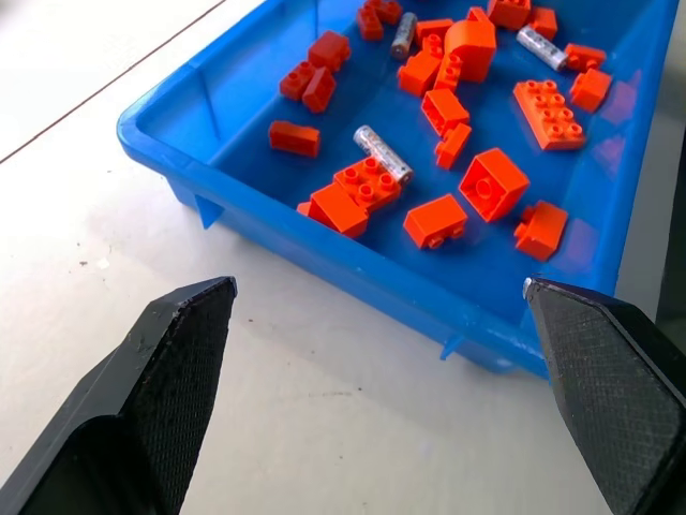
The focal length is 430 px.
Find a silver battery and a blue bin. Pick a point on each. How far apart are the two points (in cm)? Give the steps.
Silver battery: pixel (366, 136), depth ≈ 26.2 cm
Blue bin: pixel (196, 129), depth ≈ 23.6 cm
Gap in the image plane ≈ 9.6 cm
Depth gap = 26.2 - 23.6 = 2.6 cm
Distance = sqrt(gap in the image plane^2 + depth gap^2) = sqrt(9.6^2 + 2.6^2) = 9.9 cm
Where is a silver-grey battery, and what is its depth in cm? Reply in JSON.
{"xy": [403, 38], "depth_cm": 31.5}
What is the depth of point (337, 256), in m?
0.175
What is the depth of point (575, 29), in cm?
36.0
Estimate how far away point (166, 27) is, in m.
0.317
